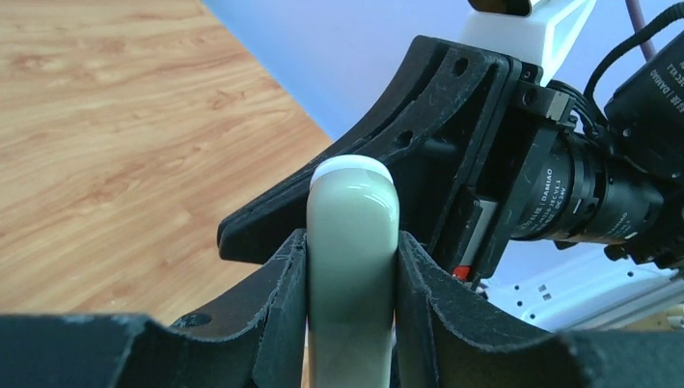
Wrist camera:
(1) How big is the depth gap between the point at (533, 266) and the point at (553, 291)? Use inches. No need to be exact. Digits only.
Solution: 12
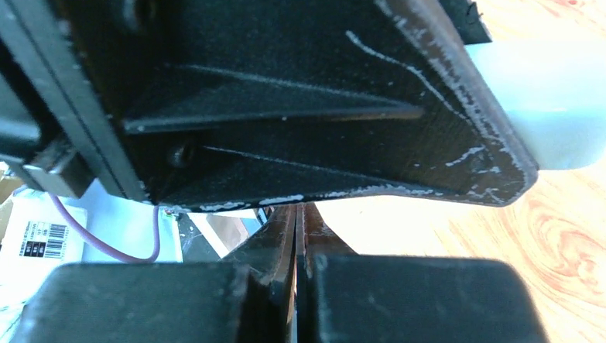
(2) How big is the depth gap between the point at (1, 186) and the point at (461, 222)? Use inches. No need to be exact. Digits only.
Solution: 113
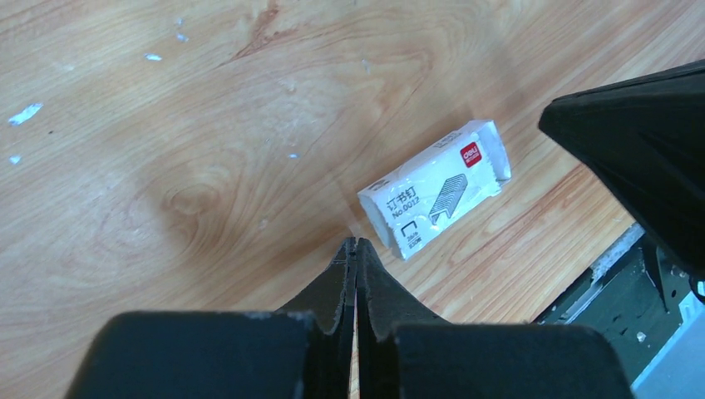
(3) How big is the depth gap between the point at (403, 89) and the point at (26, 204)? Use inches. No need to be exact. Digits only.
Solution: 2
